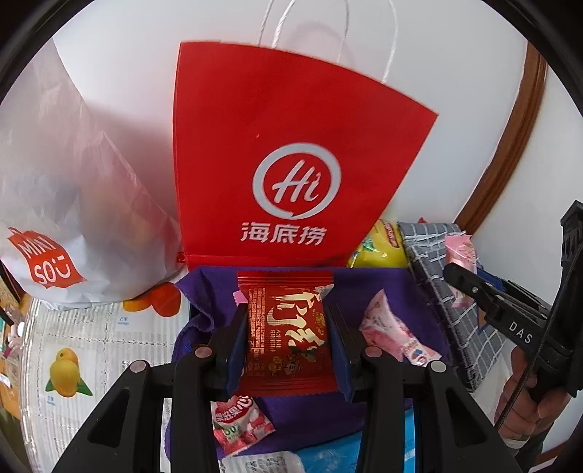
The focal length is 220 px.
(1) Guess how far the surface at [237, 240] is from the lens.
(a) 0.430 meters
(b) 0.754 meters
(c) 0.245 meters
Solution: (c)
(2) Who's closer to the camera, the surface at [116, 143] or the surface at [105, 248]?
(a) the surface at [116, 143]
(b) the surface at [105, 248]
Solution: (b)
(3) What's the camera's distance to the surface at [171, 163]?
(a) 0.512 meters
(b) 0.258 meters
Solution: (b)
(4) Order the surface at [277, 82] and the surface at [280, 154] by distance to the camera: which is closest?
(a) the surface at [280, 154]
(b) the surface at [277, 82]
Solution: (b)
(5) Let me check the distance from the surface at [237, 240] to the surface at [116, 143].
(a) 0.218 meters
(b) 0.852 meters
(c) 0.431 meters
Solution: (a)
